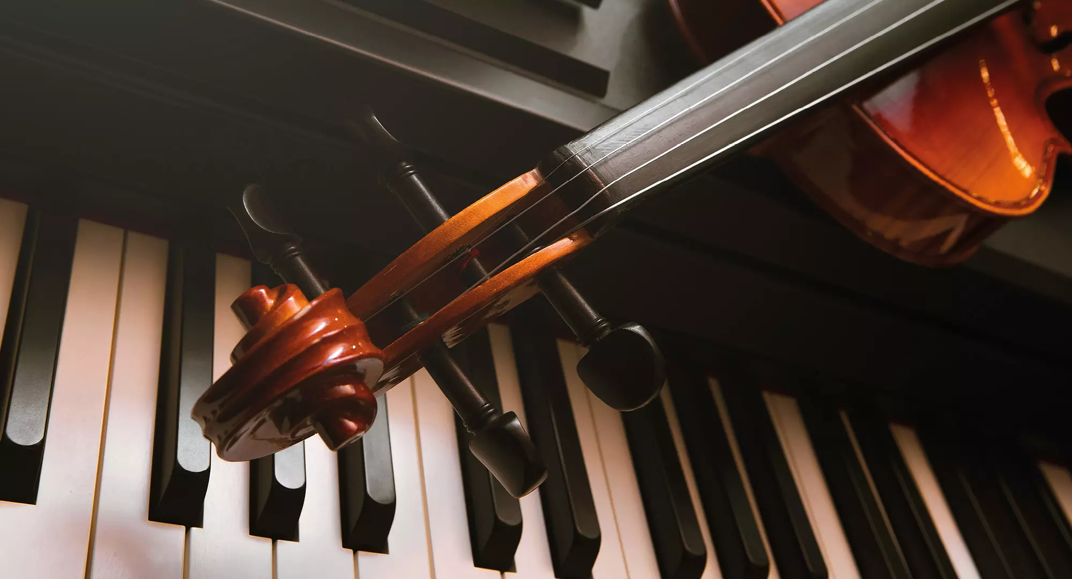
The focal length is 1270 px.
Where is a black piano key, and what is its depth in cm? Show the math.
Pixel: (183, 388)
Endpoints: (175, 523), (192, 244)
Size in pixels = sqrt((192 - 175)^2 + (523 - 244)^2) = 280 px
Actual size: about 7.8 cm
Distance = focal length * actual size / size in pixels = 1270 * 7.8 / 280 = 35.4 cm
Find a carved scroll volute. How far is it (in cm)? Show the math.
Pixel: (291, 376)
Endpoints: (216, 445), (356, 318)
Size in pixels = sqrt((356 - 216)^2 + (445 - 318)^2) = 189 px
Actual size: about 4.2 cm
Distance = focal length * actual size / size in pixels = 1270 * 4.2 / 189 = 28.2 cm
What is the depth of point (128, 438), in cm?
34.1
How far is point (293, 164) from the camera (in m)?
0.40
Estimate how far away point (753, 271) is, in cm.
48.0
